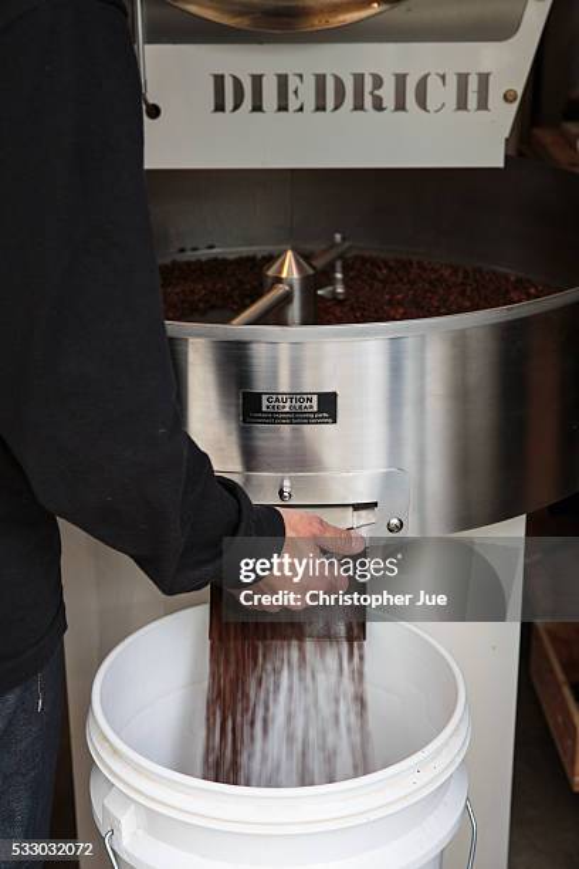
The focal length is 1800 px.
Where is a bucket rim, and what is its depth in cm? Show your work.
Location: (291, 794)
Opposite edges: (87, 734), (464, 754)
Span in pixels = √((464 − 87)² + (754 − 734)²) = 378 px
True span ≈ 30.6 cm
Depth = focal length × true span ÷ span in pixels = 1800 × 30.6 ÷ 378 = 145.7 cm
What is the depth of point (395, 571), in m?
1.778
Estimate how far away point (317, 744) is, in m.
1.692
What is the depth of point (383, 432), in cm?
164.6
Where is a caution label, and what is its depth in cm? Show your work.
Location: (288, 408)
Opposite edges: (241, 408), (337, 409)
Span in pixels = √((337 − 241)² + (409 − 408)²) = 96 px
True span ≈ 8.6 cm
Depth = focal length × true span ÷ span in pixels = 1800 × 8.6 ÷ 96 = 161.2 cm
